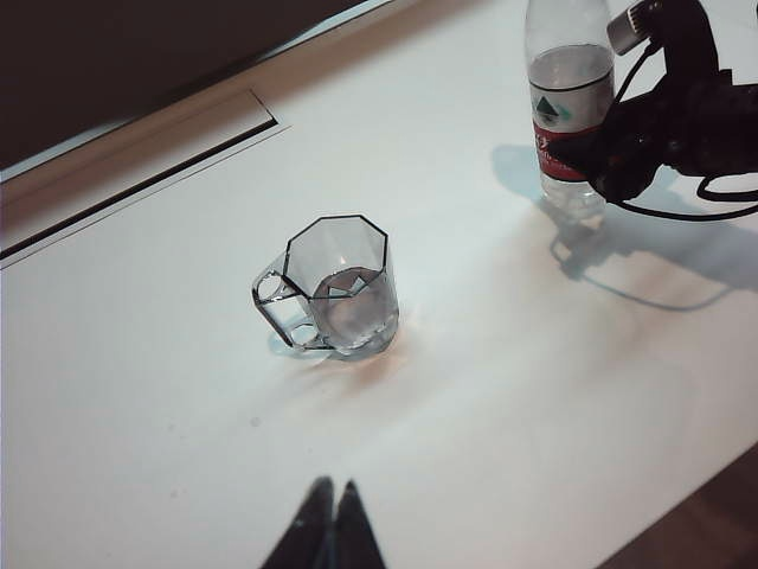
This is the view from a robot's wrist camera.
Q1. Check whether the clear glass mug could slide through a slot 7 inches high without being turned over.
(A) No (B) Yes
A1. (B)

